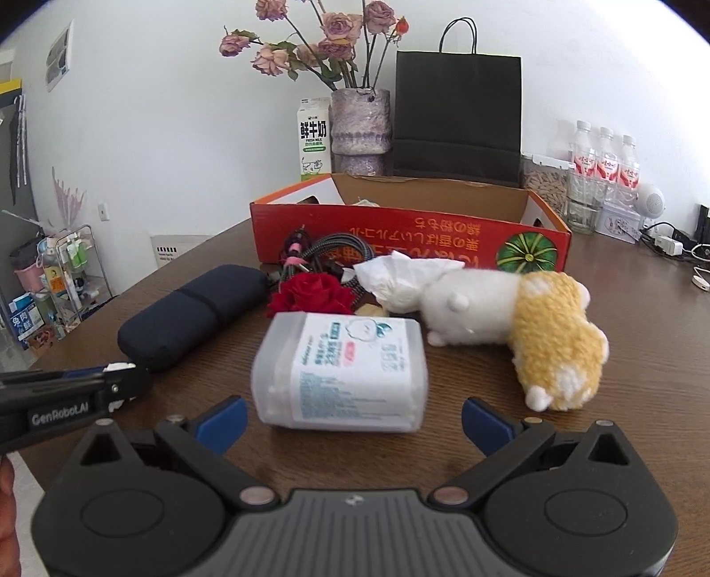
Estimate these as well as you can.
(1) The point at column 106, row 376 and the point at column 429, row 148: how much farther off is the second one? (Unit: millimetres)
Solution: ~418mm.
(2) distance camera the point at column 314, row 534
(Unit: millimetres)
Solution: ~45mm.
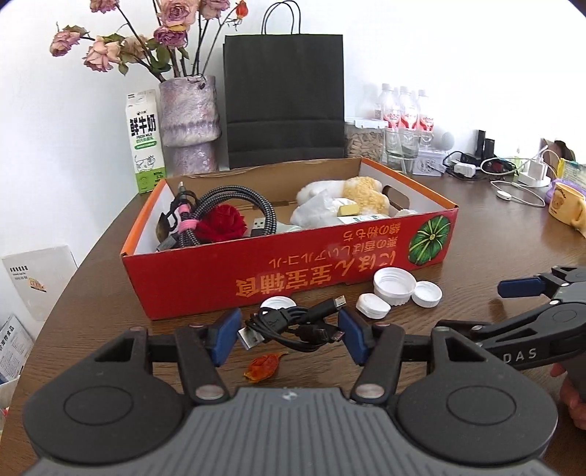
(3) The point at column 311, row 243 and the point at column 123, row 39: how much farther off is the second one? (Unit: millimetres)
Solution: ~141mm.
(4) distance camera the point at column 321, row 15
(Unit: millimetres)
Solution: ~498mm.
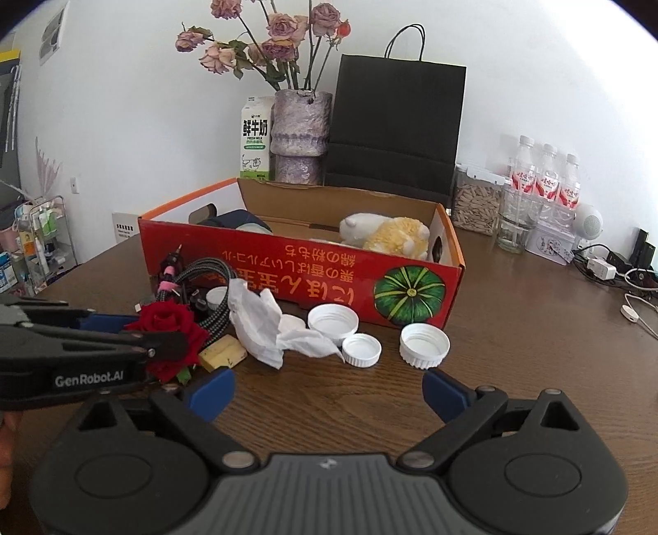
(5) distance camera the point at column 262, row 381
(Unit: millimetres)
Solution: ~204mm.
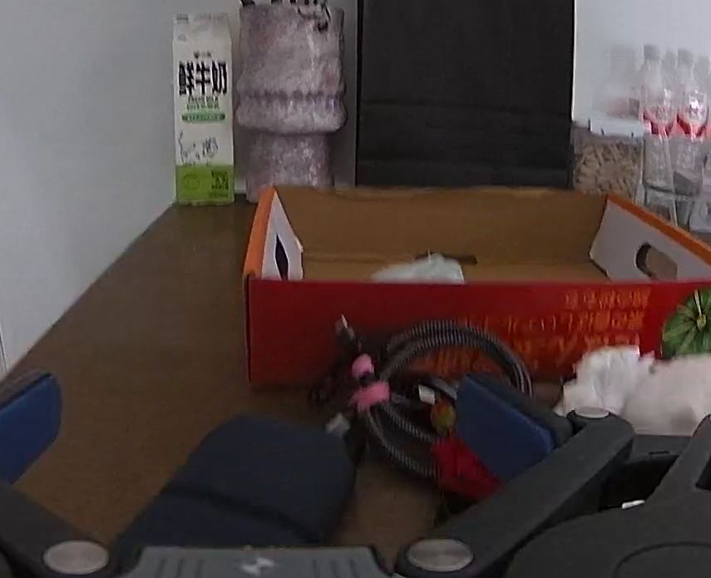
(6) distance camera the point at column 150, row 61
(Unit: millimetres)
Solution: ~758mm.
